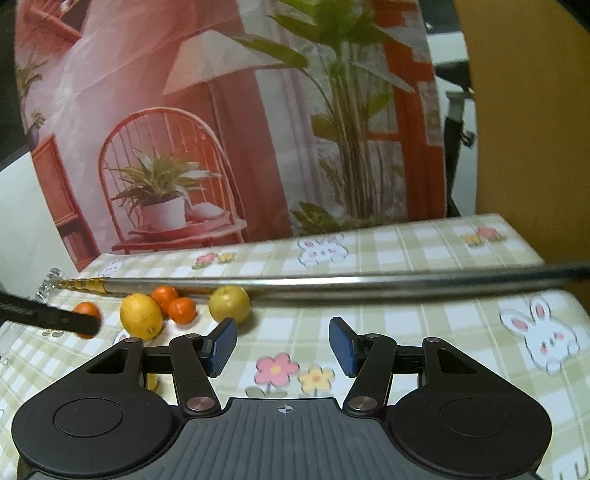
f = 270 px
Prompt: whats closer to the camera the spot at pixel [378, 61] or the spot at pixel [257, 464]
Response: Depth-wise, of the spot at pixel [378, 61] and the spot at pixel [257, 464], the nearer is the spot at pixel [257, 464].

Prompt: What distance separates the spot at pixel [206, 307] from the camera?
Response: The distance between the lens and the spot at pixel [206, 307] is 34.5 centimetres.

Prompt: Give the 3D distance separating the spot at pixel [206, 307] and the spot at pixel [355, 76].
Response: distance from the spot at pixel [206, 307] to the spot at pixel [355, 76] is roughly 51.9 centimetres

Prompt: Which is closest to the camera between the spot at pixel [229, 162] and the spot at pixel [358, 265]?
Response: In the depth comparison of the spot at pixel [229, 162] and the spot at pixel [358, 265], the closer one is the spot at pixel [358, 265].

Prompt: Okay, the spot at pixel [355, 76] versus the spot at pixel [101, 207]: which one's closer to the camera?
Response: Between the spot at pixel [355, 76] and the spot at pixel [101, 207], the lens is nearest to the spot at pixel [355, 76].

Prompt: If you stretched a string from the spot at pixel [257, 464] straight to the spot at pixel [378, 61], how long would it be?
Response: The distance from the spot at pixel [257, 464] to the spot at pixel [378, 61] is 63.2 centimetres.

